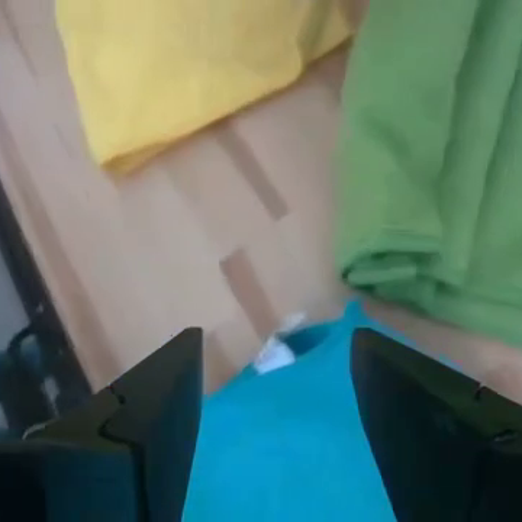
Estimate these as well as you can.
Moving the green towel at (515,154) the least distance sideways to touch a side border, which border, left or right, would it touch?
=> right
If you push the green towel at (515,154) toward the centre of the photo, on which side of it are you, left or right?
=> right
